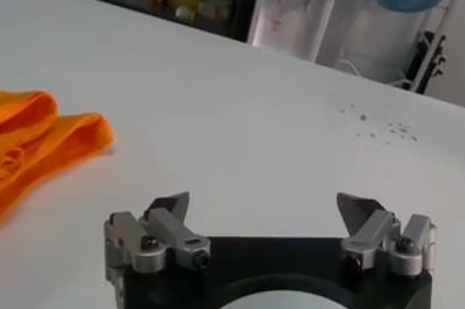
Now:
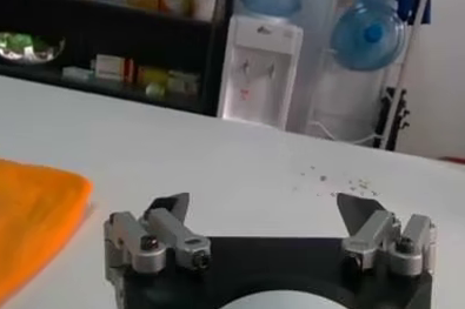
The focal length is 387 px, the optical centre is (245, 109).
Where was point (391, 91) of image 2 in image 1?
[430, 35]
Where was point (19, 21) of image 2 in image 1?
out of view
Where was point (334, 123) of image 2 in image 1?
[365, 64]
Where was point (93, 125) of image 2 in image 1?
[132, 42]
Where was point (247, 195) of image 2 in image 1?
[286, 127]
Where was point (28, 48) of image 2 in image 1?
out of view
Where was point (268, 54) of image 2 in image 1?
out of view
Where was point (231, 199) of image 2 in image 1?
[270, 129]
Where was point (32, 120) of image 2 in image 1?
[72, 32]
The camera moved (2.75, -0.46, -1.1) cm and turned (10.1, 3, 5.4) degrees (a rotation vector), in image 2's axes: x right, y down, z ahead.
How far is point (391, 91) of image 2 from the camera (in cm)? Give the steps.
Same point in image 1: (430, 35)
Lens distortion: small
With the camera's turn undone = (430, 35) rotated by (-10.1, -3, -5.4) degrees = (398, 90)
Shift in x = 398 − 391 = 7 px, too small to triangulate
Estimated depth ≈ 185.3 cm
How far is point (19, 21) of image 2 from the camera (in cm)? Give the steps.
Same point in image 1: out of view, so can't triangulate
Estimated depth ≈ 204.0 cm
